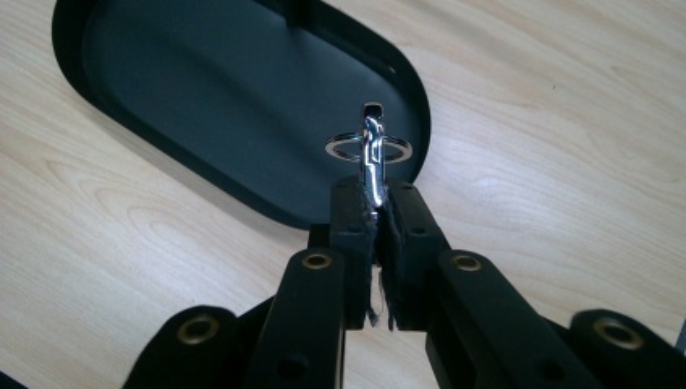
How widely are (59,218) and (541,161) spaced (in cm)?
37.0

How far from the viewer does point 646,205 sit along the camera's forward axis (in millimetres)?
267

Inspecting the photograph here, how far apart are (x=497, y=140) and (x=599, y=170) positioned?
0.268 feet

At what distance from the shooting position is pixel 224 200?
0.266 metres

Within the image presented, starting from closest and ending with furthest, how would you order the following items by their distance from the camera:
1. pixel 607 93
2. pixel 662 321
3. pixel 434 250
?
pixel 434 250, pixel 662 321, pixel 607 93

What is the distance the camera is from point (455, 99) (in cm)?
27.8

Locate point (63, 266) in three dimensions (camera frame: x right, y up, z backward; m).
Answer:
(-0.206, -0.054, -0.258)

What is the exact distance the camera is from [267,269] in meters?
0.258

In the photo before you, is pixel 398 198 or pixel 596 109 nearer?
pixel 398 198

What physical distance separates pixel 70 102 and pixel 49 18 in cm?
7.7

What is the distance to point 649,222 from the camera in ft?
0.868

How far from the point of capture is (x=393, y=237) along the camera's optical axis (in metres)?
0.084

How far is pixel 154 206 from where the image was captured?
265 millimetres

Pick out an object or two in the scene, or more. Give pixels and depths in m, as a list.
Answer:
- silver clasp [371, 149]: 0.091 m

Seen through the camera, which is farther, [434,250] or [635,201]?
[635,201]

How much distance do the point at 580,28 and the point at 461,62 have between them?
104 mm

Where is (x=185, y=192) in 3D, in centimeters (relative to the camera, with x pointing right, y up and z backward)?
(-11.9, 0.2, -26.7)

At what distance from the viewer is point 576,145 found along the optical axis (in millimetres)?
273
